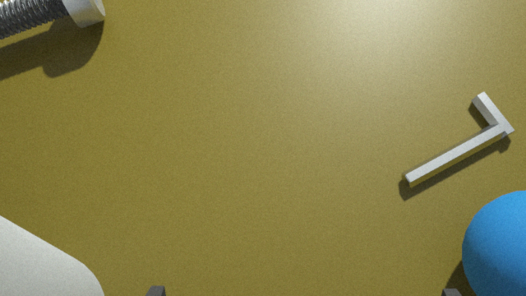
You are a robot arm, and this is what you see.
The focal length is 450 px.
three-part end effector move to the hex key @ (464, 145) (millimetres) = right: 71; up: 21; forward: 61
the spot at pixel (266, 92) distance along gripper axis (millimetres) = 91
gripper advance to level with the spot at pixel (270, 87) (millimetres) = 92
